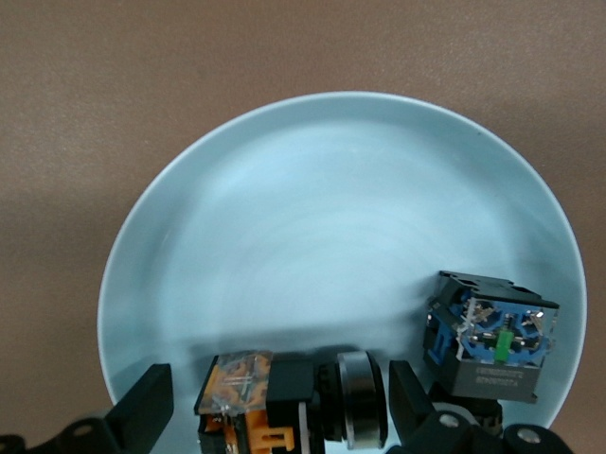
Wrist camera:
Input: Say the depth of the orange switch located at x=289, y=397.
a: 5.0 inches
b: 2.4 inches
Output: a
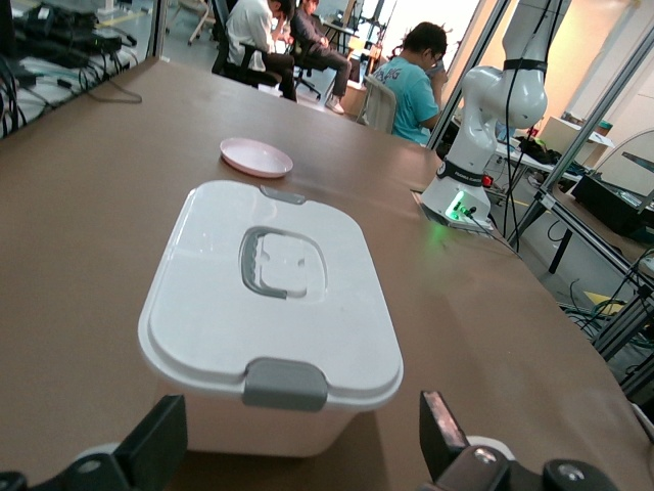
Input: Say the depth of the white box located at x=276, y=297.
a: 15.0 inches
b: 4.1 inches
c: 28.7 inches
d: 7.8 inches
Output: a
